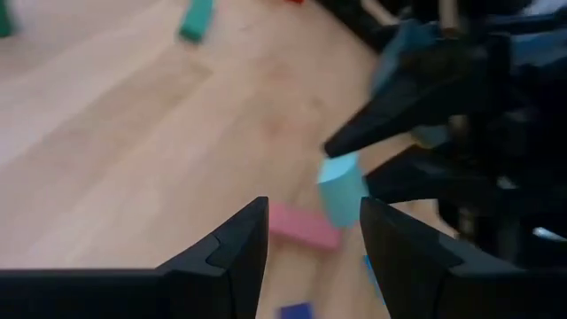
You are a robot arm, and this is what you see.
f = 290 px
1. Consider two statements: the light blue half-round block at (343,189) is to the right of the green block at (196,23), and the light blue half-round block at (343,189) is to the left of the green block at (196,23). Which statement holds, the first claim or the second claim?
The first claim.
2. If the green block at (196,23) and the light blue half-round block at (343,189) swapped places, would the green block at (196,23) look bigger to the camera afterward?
Yes.
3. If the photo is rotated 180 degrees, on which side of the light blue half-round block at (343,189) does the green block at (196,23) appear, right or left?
Right.
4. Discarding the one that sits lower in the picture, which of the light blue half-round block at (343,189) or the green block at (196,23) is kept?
The green block.
